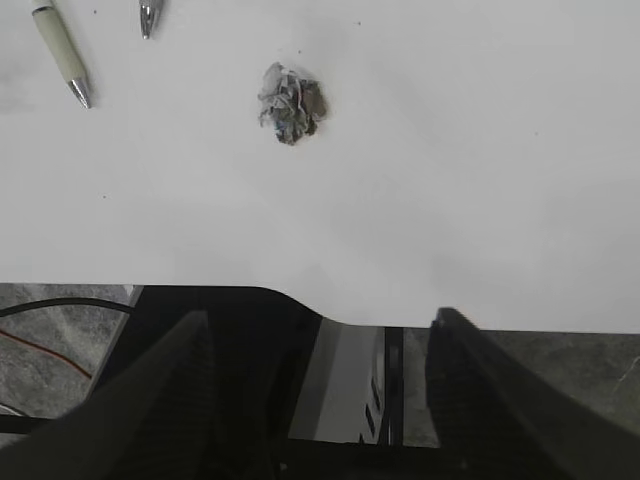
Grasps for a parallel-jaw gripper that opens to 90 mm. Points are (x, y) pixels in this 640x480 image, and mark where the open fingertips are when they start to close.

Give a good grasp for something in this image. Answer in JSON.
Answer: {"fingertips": [[254, 106], [339, 108]]}

